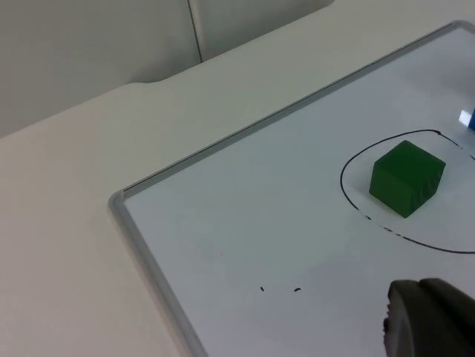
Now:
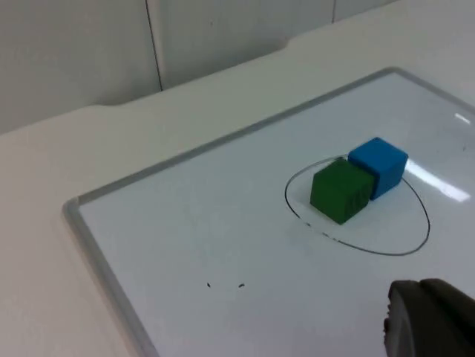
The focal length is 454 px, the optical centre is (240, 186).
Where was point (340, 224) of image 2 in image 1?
[404, 217]
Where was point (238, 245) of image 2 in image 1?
[292, 243]
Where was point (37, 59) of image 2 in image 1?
[70, 40]
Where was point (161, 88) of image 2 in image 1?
[201, 60]
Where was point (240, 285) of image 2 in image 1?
[296, 290]
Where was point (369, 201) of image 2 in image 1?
[436, 189]
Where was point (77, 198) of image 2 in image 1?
[122, 191]
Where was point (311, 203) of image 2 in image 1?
[371, 192]
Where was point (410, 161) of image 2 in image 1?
out of view
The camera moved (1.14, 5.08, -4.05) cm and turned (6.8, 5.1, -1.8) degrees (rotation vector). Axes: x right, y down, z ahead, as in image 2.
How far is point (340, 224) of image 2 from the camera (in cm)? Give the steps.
Same point in image 1: (404, 217)
Lens distortion: small
Without the rotation = (404, 217) rotated by (-6.8, -5.1, 1.8) degrees = (360, 275)
Disparity in y = 275 - 224 = 51 px
Pixels from centre = 275 - 186 = 89 px
Depth = (focal length * move down - pixels from centre * move ahead) / disparity = (454 * 5.08 - 89 * (-4.05)) / 51 = (2306.32 - (-360.45)) / 51 = 2666.77 / 51 = 52.3 cm
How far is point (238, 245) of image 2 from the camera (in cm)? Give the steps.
Same point in image 1: (292, 243)
Lens distortion: small
Without the rotation = (292, 243) rotated by (-6.8, -5.1, 1.8) degrees = (249, 299)
Disparity in y = 299 - 245 = 54 px
Pixels from centre = 299 - 186 = 113 px
Depth = (focal length * move down - pixels from centre * move ahead) / disparity = (454 * 5.08 - 113 * (-4.05)) / 54 = (2306.32 - (-457.65)) / 54 = 2763.97 / 54 = 51.2 cm
